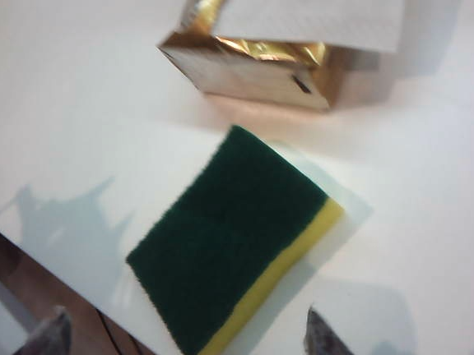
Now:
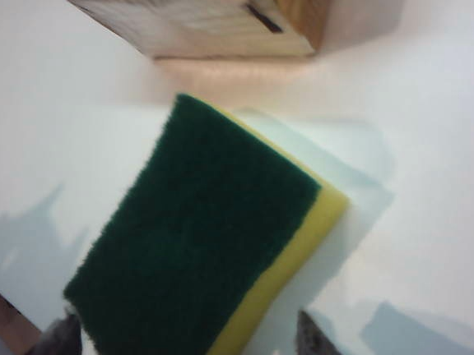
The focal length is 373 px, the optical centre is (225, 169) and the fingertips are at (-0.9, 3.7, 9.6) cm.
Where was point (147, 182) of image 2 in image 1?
[202, 183]
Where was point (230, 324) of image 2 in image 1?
[256, 284]
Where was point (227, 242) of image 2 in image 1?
[259, 229]
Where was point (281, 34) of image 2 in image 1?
[309, 94]
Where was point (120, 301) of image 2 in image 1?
[174, 266]
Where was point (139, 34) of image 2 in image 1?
[203, 77]
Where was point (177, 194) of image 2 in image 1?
[225, 194]
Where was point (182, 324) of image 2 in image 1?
[221, 282]
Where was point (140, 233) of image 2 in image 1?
[193, 218]
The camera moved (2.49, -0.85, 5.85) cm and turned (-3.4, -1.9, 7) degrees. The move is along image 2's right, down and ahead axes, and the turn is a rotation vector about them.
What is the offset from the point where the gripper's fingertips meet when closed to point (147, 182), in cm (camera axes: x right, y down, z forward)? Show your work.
Same point in image 1: (202, 183)
Lens distortion: small
Without the rotation = (202, 183) rotated by (3.4, 1.9, -7) degrees = (215, 163)
Parallax in x = 215 - 147 = 68 px
Pixels from centre = 215 - 225 = -10 px
Depth = (focal length * move right - pixels from centre * move ahead) / parallax = (373 * 2.49 - (-10) * 5.85) / 68 = (928.77 - (-58.5)) / 68 = 987.27 / 68 = 14.5 cm
Right of the camera = (x - centre x) * depth / focal length = (147 - 225) * 14.5 / 373 = -3.0 cm
Down from the camera = (y - centre y) * depth / focal length = (182 - 169) * 14.5 / 373 = 0.5 cm
Offset = (right, down, depth) - fingertips = (-3.0, 0.5, 14.5) - (-0.9, 3.7, 9.6) = (-2.1, -3.2, 4.9) cm
Would closing now pinch that exact spot? no
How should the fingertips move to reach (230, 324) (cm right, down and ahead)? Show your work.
Same point in image 1: (256, 284)
Lens distortion: small
Without the rotation = (256, 284) rotated by (3.4, 1.9, -7) degrees = (280, 255)
Parallax in y = 255 - 324 = -69 px
Pixels from centre = 255 - 169 = 86 px
Depth = (focal length * move down - pixels from centre * move ahead) / parallax = (373 * (-0.85) - 86 * 5.85) / (-69) = (-317.05 - 503.1) / (-69) = -820.15 / (-69) = 11.9 cm
Right of the camera = (x - centre x) * depth / focal length = (230 - 225) * 11.9 / 373 = 0.2 cm
Down from the camera = (y - centre y) * depth / focal length = (324 - 169) * 11.9 / 373 = 4.9 cm
Offset = (right, down, depth) - fingertips = (0.2, 4.9, 11.9) - (-0.9, 3.7, 9.6) = (1.1, 1.2, 2.3) cm
Would closing now pinch that exact spot? no
